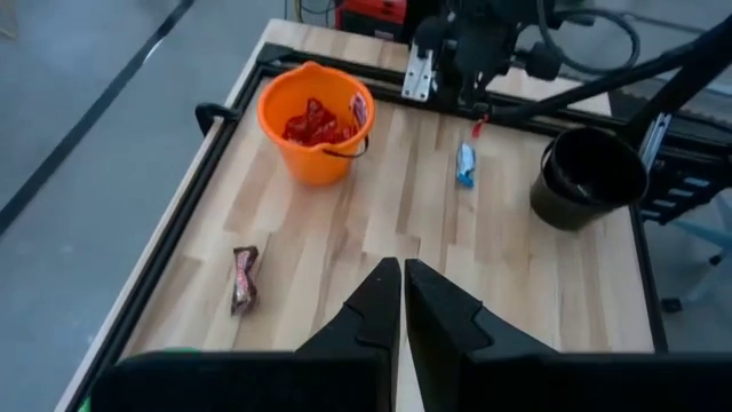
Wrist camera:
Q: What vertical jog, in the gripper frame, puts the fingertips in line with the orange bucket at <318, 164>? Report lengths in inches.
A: down by 2.6 inches
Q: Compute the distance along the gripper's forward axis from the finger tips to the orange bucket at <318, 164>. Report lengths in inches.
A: 17.1 inches
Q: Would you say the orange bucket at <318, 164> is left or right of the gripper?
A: left
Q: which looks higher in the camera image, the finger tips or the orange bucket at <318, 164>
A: the orange bucket at <318, 164>
